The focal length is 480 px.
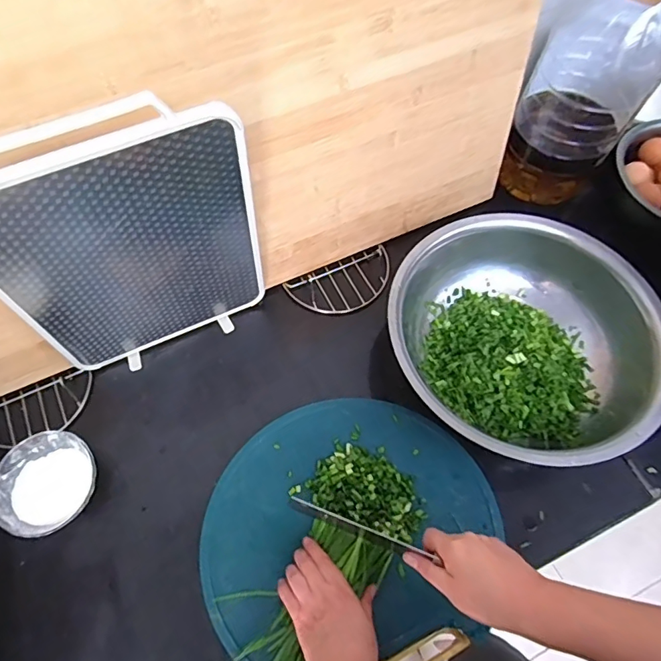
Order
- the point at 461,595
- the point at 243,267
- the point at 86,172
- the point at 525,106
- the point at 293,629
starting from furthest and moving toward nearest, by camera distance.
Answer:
the point at 525,106, the point at 243,267, the point at 293,629, the point at 461,595, the point at 86,172

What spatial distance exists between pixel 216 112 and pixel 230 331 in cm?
36.3

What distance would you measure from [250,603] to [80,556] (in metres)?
0.23

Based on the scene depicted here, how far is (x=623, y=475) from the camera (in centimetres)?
65.9

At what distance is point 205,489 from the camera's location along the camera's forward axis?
2.053 ft

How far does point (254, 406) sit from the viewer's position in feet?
2.24

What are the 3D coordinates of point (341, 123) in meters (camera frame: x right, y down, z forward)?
(0.012, -0.256, 0.593)

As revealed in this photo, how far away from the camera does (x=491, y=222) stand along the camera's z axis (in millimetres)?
708

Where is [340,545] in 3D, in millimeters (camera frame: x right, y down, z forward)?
(9, 248, 562)

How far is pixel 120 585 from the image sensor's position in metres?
0.58

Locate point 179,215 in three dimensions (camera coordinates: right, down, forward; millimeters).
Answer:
(-164, -124, 504)

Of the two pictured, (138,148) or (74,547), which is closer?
(138,148)

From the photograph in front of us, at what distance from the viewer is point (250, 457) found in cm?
62.0

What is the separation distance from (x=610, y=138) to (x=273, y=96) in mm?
553

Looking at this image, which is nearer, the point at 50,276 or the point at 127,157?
the point at 127,157

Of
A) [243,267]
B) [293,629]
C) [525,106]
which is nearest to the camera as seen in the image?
[293,629]

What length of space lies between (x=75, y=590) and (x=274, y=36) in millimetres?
673

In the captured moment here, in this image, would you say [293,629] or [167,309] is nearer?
[293,629]

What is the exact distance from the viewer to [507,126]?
2.425 ft

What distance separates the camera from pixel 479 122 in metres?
0.71

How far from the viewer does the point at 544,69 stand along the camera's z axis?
708 millimetres

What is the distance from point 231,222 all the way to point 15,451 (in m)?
0.40

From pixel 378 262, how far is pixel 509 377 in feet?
0.87
